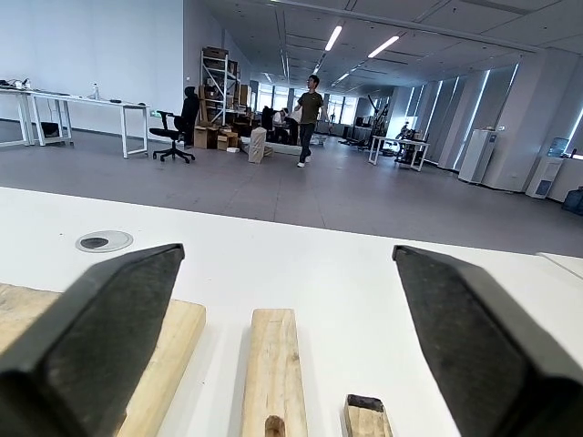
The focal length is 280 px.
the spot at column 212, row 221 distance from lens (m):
0.432
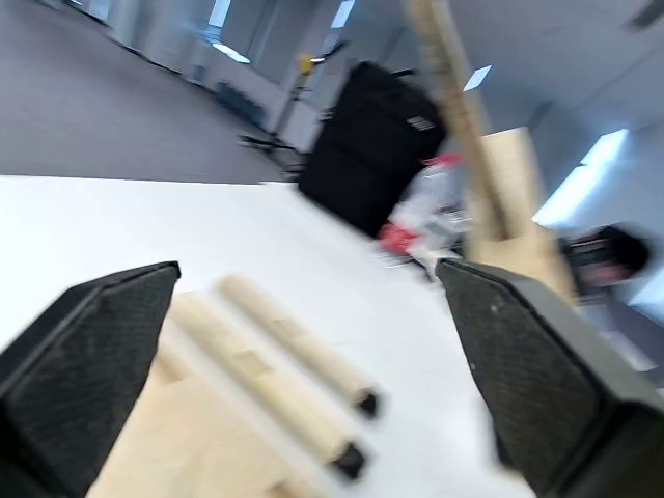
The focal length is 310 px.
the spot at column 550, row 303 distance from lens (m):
0.061
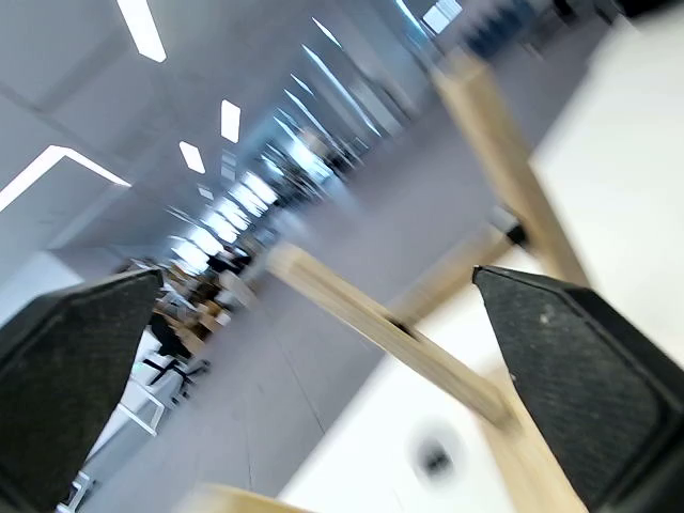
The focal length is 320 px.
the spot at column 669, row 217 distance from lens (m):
0.279
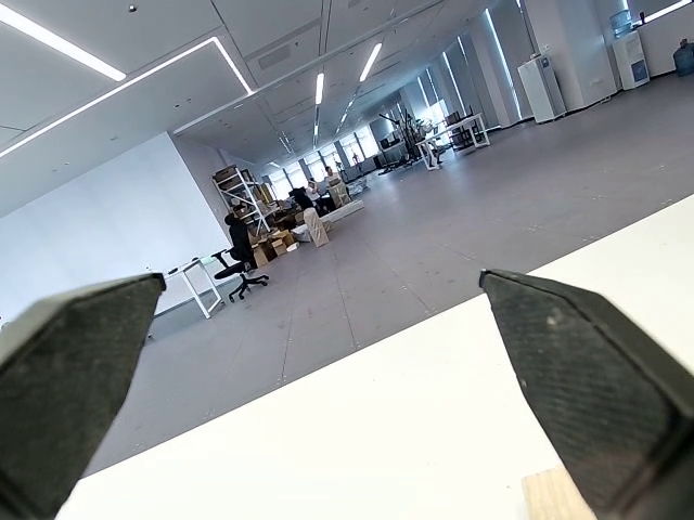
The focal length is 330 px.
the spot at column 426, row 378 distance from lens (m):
0.363
